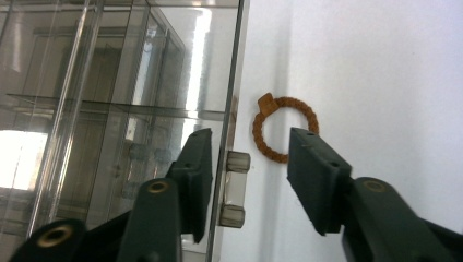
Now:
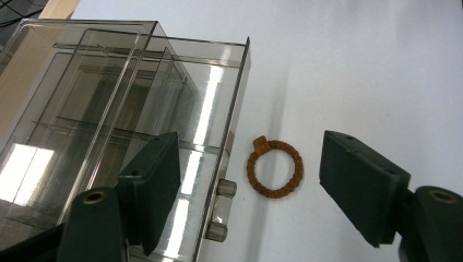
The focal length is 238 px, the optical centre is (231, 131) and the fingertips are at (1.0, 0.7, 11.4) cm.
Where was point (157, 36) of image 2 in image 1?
out of view
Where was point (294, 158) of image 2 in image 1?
[307, 116]
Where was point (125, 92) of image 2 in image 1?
[86, 58]
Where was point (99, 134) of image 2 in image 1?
[65, 110]
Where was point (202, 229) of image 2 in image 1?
[215, 215]
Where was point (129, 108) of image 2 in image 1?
[105, 76]
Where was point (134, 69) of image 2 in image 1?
[95, 26]
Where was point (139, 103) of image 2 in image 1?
[112, 68]
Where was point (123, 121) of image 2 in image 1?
[101, 92]
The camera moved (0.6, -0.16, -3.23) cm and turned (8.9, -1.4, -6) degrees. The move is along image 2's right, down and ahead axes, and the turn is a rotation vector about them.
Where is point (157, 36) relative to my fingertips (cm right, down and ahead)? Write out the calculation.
Match in image 1: out of view, so can't triangulate
Depth ≈ 17.7 cm
Right of the camera = (x - centre x) · depth / focal length = (157 - 231) · 17.7 / 238 = -5.5 cm
Down from the camera = (y - centre y) · depth / focal length = (36 - 131) · 17.7 / 238 = -7.1 cm
Offset = (right, down, depth) - fingertips = (-5.5, -7.1, 17.7) - (1.0, 0.7, 11.4) = (-6.5, -7.8, 6.3) cm
Between the fingers? no
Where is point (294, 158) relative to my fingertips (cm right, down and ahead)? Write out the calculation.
Match in image 1: (307, 116)
Lens distortion: small
Corrected for the turn = (307, 116) rotated by (-8.9, 1.4, 6) degrees = (313, 161)
Shift in x = 313 - 294 = 19 px
Pixels from centre = 313 - 231 = 82 px
Depth = (focal length · move right - pixels from centre · move ahead) / shift = (238 · 0.6 - 82 · (-3.23)) / 19 = (142.8 - (-264.86)) / 19 = 407.66 / 19 = 21.5 cm
Right of the camera = (x - centre x) · depth / focal length = (294 - 231) · 21.5 / 238 = 5.7 cm
Down from the camera = (y - centre y) · depth / focal length = (158 - 131) · 21.5 / 238 = 2.4 cm
Offset = (right, down, depth) - fingertips = (5.7, 2.4, 21.5) - (1.0, 0.7, 11.4) = (4.7, 1.7, 10.1) cm
Between the fingers? no
